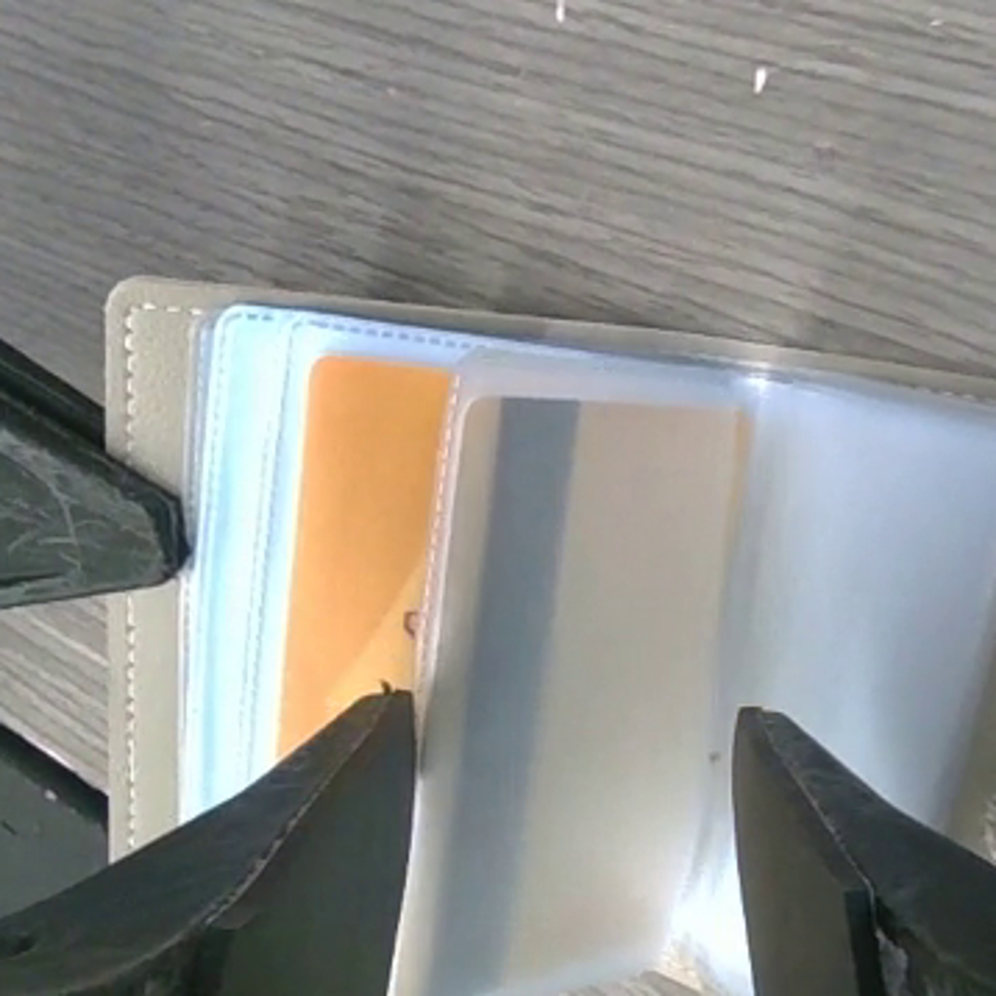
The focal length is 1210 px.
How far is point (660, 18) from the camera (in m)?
0.175
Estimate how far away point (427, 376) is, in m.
0.155
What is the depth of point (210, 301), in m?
0.158
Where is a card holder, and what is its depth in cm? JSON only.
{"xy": [733, 527], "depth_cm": 16.9}
